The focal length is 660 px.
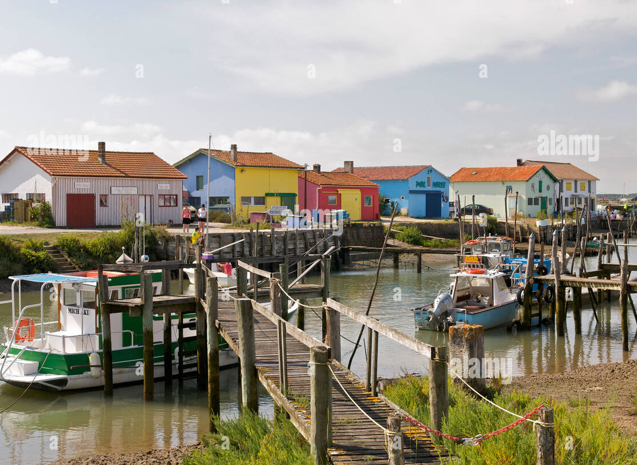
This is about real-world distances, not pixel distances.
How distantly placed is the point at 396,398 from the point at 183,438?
16.8 ft

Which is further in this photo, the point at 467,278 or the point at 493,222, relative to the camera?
the point at 493,222

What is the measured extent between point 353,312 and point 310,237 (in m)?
26.7

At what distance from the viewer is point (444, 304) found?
2152cm

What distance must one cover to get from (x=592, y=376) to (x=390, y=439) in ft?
36.3

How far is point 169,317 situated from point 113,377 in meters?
1.97

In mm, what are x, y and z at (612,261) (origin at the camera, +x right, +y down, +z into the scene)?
(23126, 2258, 51718)

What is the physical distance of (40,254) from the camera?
106 feet

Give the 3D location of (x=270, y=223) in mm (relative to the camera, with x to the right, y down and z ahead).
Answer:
(-2933, -524, 40184)

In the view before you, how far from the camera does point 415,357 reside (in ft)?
63.5

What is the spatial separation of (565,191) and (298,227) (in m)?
45.2

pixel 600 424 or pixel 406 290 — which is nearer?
pixel 600 424

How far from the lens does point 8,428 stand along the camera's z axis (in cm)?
1334

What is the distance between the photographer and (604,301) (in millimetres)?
29546

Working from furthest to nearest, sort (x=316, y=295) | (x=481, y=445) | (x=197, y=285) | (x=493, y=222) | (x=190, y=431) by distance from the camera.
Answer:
(x=493, y=222) > (x=316, y=295) > (x=197, y=285) > (x=190, y=431) > (x=481, y=445)

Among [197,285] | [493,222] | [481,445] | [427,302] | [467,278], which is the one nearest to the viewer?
[481,445]

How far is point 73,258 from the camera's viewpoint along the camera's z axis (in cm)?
3336

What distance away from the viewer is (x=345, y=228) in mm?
47039

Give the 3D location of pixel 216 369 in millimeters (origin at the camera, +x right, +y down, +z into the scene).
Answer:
(-1958, 2648, 12550)

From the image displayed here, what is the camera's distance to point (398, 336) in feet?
27.0

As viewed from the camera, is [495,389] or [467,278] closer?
[495,389]

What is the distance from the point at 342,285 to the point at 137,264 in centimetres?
1998

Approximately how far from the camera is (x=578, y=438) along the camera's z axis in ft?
23.7
